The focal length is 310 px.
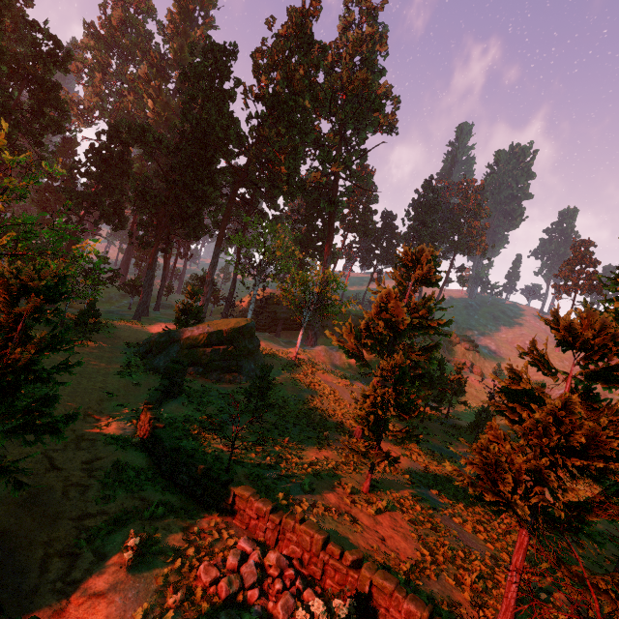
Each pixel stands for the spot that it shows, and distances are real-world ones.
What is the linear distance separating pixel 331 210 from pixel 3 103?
35512 mm

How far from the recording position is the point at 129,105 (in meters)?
60.2

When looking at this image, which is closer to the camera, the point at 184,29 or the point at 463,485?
the point at 463,485

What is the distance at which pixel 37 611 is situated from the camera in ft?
19.4

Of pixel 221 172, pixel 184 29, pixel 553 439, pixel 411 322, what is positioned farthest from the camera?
pixel 184 29

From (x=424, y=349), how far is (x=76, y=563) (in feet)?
59.7

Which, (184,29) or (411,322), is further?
(184,29)

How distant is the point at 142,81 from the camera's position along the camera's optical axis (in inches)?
2483

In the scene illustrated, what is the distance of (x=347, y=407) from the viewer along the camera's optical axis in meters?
26.2

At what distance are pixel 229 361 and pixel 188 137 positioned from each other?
29.8 m

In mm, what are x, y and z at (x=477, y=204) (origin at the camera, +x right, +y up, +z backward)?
(37682, 23565, -69500)

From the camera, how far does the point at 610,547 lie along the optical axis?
56.8 feet

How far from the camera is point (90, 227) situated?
7781 centimetres

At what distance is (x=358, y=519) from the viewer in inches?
451

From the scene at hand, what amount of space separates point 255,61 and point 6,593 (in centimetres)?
4321

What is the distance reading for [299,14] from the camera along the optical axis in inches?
1517

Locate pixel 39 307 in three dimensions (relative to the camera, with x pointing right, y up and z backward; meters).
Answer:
(-5.91, 0.05, -6.77)

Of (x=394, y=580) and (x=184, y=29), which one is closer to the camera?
(x=394, y=580)

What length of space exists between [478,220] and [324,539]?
7866 cm

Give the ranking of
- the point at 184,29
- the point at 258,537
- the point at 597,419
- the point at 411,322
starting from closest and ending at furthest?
the point at 597,419 < the point at 258,537 < the point at 411,322 < the point at 184,29

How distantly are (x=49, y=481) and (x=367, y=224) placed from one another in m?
60.8

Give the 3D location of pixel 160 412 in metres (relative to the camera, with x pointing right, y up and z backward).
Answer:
(-7.82, -5.39, -16.19)

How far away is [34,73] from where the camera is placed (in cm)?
3391
